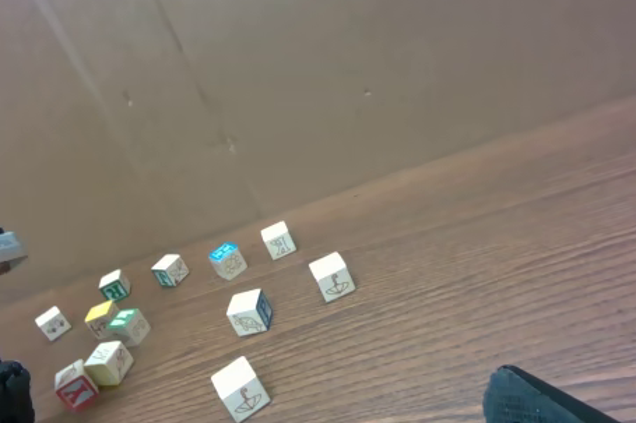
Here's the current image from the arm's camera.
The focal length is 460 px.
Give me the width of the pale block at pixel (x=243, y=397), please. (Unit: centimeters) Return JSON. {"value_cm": 3.0}
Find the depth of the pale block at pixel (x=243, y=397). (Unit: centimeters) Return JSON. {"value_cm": 33.2}
